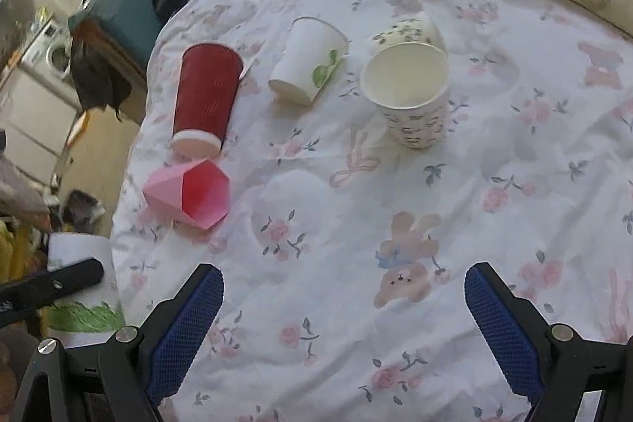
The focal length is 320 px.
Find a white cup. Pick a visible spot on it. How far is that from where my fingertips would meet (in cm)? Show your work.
Where the fingertips would meet: pixel (346, 267), depth ≈ 12.9 cm
White cup: pixel (404, 79), depth ≈ 24.0 cm
Forward = object depth − fingertip depth = 24.0 − 12.9 = 11.1 cm
Right of the fingertips ≈ 4.6 cm
Down from the fingertips ≈ -11.3 cm
Straight-line distance = √(forward² + right² + down²) = √(11.1² + 4.6² + (-11.3)²) = 16.5 cm
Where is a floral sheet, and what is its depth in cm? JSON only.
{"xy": [613, 192], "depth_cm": 18.6}
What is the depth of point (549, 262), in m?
0.189
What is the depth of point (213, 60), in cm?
35.0
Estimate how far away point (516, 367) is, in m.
0.068
